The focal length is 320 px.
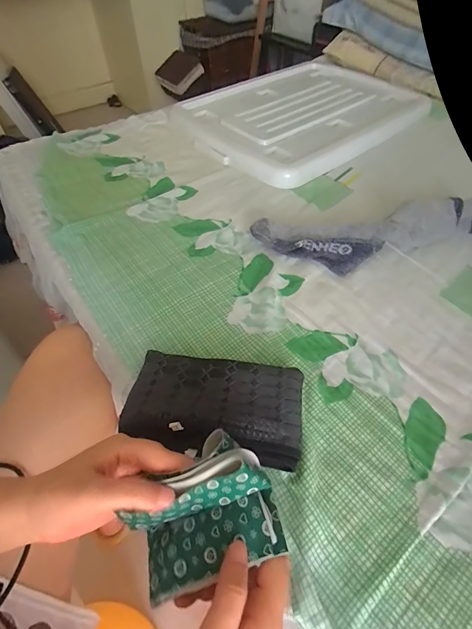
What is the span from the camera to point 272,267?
0.502 metres

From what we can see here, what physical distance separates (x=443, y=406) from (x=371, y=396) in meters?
0.085

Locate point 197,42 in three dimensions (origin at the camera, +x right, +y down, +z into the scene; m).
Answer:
(-0.165, -1.160, 1.377)

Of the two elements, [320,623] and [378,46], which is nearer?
[320,623]

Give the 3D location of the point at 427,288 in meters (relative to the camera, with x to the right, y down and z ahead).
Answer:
(0.287, -0.039, 0.486)

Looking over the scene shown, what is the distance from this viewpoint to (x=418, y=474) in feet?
1.093

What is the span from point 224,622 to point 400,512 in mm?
197

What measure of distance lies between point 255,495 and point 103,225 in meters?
0.489

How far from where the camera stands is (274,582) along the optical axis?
22.0 cm

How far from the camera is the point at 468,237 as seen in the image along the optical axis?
0.549 metres

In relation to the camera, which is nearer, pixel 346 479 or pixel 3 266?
pixel 346 479

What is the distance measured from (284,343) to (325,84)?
2.789 ft

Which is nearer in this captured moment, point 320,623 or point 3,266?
point 320,623

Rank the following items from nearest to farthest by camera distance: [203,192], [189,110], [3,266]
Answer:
[203,192], [189,110], [3,266]

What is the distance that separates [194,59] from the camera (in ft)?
4.685

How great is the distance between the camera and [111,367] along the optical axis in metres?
0.404

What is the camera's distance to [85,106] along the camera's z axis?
5.978 ft

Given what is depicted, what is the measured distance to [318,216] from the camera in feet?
1.967

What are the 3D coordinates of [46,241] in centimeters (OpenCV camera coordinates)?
(-30.9, -11.9, 52.8)

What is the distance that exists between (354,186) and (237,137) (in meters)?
0.284

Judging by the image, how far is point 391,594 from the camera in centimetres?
27.3

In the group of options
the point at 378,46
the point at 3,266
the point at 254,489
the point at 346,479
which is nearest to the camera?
the point at 254,489

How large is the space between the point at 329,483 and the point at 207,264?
340 mm
